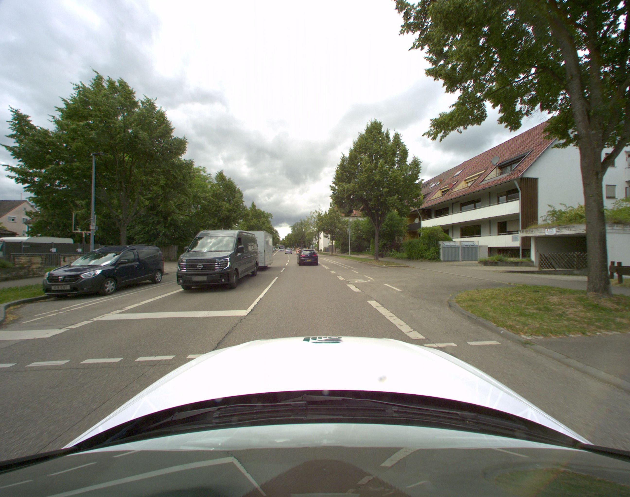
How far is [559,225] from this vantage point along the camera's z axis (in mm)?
14913

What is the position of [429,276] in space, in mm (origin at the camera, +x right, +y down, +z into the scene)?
(5469, 1451, 11713)

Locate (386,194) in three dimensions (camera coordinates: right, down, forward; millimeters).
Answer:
(5172, -4060, 18203)

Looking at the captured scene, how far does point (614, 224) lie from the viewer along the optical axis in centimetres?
1335

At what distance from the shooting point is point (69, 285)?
7.63m

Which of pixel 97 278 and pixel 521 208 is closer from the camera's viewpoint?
pixel 97 278

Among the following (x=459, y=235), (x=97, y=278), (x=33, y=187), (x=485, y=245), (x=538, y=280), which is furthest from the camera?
(x=459, y=235)

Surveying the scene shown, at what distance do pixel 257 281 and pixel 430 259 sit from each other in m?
14.3

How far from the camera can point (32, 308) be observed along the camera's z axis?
22.0 ft

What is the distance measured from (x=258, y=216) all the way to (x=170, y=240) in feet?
92.5

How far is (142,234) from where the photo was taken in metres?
27.7

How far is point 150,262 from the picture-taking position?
10571 millimetres

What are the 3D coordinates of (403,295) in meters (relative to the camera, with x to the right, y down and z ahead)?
(2.60, 1.48, 7.27)

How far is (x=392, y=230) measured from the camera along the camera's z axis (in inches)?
1084

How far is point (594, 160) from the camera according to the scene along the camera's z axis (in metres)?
5.38

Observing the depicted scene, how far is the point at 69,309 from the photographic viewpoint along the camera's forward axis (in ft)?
21.4

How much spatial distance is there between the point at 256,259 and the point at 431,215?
2876cm

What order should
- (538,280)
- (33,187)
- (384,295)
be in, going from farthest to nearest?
(33,187), (538,280), (384,295)

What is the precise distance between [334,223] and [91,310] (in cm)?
4008

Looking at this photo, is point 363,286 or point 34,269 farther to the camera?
point 34,269

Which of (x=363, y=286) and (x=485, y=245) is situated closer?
(x=363, y=286)

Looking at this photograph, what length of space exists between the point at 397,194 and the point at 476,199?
1235 centimetres

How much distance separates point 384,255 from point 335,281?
18611 mm
